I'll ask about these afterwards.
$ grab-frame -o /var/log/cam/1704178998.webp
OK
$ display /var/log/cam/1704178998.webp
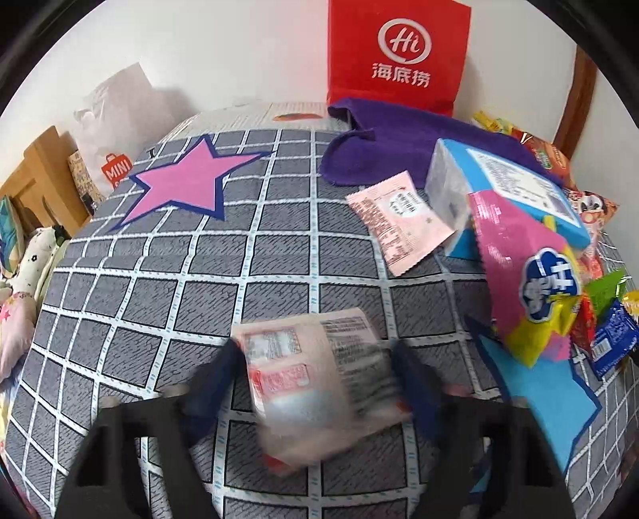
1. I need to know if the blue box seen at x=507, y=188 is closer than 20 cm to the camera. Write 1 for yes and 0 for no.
1
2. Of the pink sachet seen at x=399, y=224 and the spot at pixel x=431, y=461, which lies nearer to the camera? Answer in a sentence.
The pink sachet seen at x=399, y=224 and the spot at pixel x=431, y=461 differ in depth, and the closer of them is the spot at pixel x=431, y=461.
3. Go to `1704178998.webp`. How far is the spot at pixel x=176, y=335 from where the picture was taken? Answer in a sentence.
The picture puts the spot at pixel x=176, y=335 at a depth of 11.8 cm.
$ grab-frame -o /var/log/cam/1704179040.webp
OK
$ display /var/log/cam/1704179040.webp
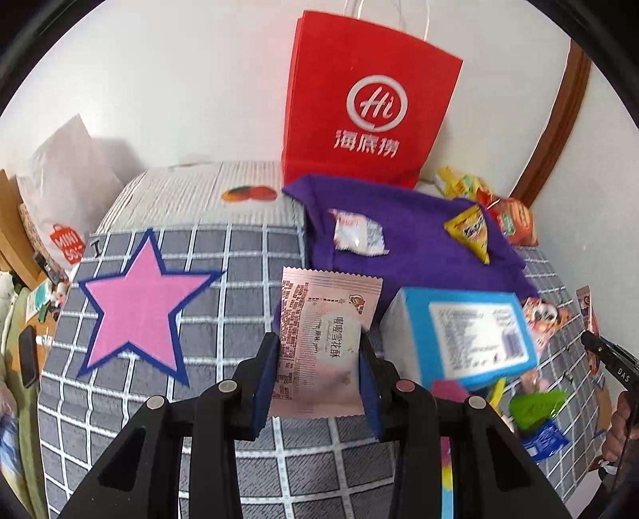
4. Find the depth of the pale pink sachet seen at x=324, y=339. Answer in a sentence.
The camera is separated from the pale pink sachet seen at x=324, y=339 by 11.0 cm.
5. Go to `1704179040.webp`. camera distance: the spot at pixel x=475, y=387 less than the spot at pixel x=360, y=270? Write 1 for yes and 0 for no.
1
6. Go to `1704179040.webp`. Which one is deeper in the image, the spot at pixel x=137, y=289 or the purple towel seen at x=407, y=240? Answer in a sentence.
Of the purple towel seen at x=407, y=240 and the spot at pixel x=137, y=289, the one farther from the camera is the purple towel seen at x=407, y=240.
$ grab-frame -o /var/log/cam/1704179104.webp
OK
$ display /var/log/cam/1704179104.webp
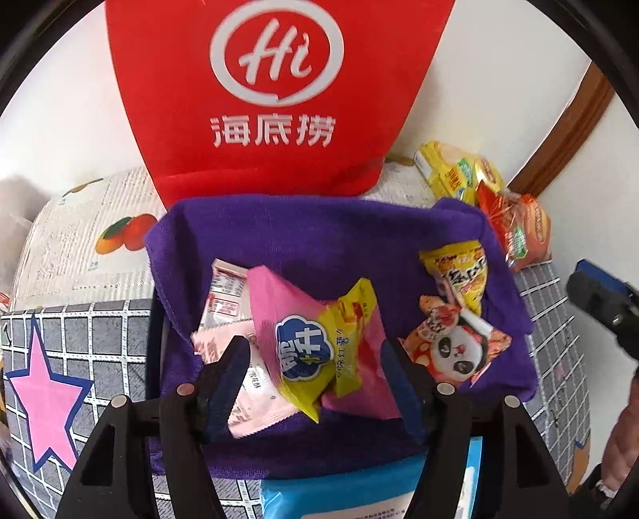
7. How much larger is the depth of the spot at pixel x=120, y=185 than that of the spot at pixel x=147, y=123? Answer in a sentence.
The difference in camera distance, the spot at pixel x=120, y=185 minus the spot at pixel x=147, y=123, is 10.4 cm.
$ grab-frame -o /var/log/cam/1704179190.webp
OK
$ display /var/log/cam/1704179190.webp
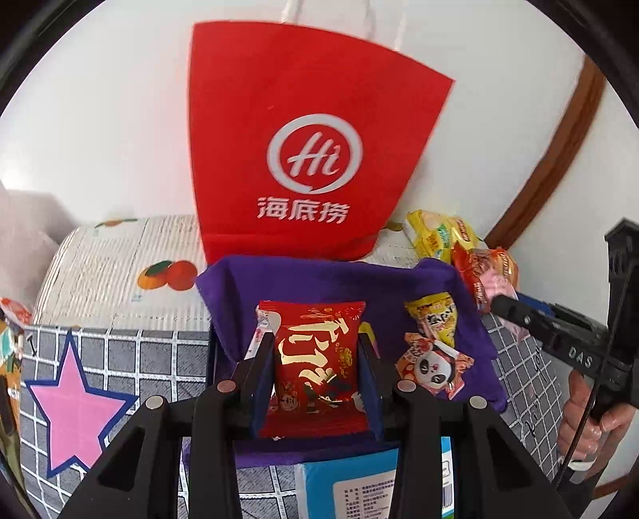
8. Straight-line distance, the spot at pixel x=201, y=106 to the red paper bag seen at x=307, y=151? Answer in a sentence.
Going straight from the spot at pixel x=201, y=106 to the red paper bag seen at x=307, y=151 covers 10.1 cm.
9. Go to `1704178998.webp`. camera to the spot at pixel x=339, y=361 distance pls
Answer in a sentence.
The spot at pixel x=339, y=361 has a depth from the camera of 10.0 cm.
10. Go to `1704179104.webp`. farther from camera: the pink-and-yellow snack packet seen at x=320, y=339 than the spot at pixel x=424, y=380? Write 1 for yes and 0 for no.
1
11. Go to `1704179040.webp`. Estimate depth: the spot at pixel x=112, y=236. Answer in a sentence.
The spot at pixel x=112, y=236 is at a depth of 23.4 cm.
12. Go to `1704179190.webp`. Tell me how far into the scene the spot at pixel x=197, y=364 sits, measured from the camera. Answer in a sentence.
As far as I can tell, the spot at pixel x=197, y=364 is 21.1 cm from the camera.
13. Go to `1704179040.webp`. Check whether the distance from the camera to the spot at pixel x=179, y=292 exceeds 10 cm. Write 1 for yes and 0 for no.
1
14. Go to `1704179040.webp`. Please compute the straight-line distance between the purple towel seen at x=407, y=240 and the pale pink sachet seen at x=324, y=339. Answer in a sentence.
The actual distance between the purple towel seen at x=407, y=240 and the pale pink sachet seen at x=324, y=339 is close to 25.1 cm.
